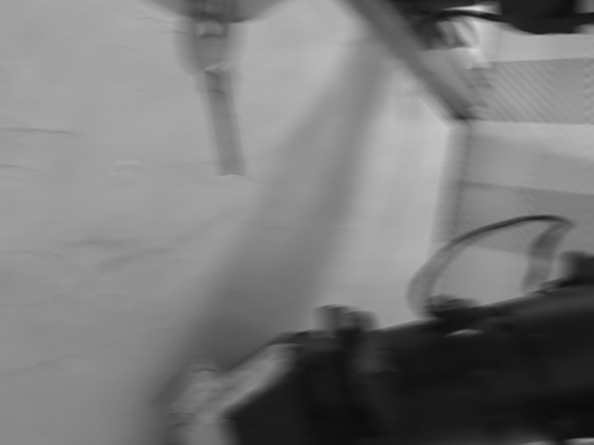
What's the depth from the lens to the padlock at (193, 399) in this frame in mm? 240
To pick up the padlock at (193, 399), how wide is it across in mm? 18
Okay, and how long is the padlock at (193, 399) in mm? 31
